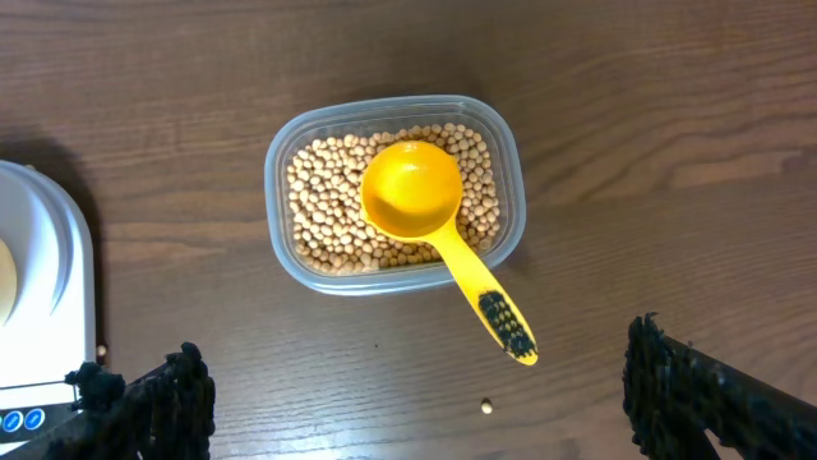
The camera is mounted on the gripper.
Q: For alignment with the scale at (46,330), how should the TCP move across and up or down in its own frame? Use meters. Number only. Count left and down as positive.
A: (+0.248, +0.111)
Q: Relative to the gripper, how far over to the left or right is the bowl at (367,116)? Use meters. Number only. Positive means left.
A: +0.026
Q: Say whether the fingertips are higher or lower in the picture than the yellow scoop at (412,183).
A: Lower
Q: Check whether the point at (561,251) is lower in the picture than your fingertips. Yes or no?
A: No
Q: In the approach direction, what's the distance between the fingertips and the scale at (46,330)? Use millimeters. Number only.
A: 155
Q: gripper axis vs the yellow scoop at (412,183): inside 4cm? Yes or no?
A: Yes
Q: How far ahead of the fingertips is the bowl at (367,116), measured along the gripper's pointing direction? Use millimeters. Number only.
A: 201
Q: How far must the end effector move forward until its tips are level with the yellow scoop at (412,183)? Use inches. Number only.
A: 7.3
